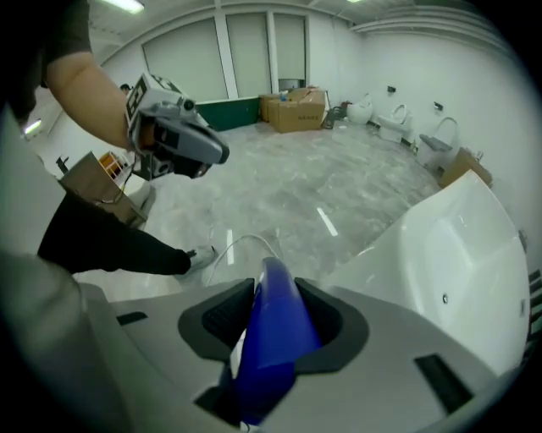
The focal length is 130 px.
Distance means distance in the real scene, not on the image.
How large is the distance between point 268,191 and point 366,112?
3307mm

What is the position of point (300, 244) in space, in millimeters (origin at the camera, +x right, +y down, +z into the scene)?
(148, 154, 701)

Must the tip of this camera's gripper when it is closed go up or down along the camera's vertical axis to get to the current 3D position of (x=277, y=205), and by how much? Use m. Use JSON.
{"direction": "up", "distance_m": 0.132}

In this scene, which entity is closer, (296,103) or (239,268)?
(239,268)

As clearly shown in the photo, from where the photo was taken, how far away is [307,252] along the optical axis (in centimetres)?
67.3

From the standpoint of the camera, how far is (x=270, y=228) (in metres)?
0.773

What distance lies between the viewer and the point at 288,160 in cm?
123.0

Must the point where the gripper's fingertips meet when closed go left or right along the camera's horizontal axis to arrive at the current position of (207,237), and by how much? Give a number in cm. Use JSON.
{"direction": "left", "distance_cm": 41.3}

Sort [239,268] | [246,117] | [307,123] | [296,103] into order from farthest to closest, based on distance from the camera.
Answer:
[246,117] > [307,123] > [296,103] > [239,268]

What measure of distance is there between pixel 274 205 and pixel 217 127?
221.9 centimetres

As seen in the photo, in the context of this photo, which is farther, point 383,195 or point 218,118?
point 218,118

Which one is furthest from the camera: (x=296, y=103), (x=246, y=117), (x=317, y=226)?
(x=246, y=117)

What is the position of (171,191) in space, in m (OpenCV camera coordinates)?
(-1.034, -0.263, 1.079)

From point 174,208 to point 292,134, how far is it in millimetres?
1770

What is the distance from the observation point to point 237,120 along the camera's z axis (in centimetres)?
202.4

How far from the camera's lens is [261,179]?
1.057 m

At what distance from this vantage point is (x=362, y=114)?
212.5 centimetres

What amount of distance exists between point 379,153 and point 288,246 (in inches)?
73.29

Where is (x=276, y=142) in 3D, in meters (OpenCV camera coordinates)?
(0.034, -0.977, 1.524)

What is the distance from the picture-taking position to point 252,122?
2.182m

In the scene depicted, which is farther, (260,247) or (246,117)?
(246,117)

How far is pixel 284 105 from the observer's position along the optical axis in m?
1.428

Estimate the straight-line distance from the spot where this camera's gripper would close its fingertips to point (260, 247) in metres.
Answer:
0.613

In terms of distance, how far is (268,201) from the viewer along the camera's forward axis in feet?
2.960

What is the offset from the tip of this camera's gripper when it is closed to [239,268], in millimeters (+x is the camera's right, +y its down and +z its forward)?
(-177, 219, 534)

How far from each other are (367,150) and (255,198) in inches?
65.85

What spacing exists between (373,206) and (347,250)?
0.465m
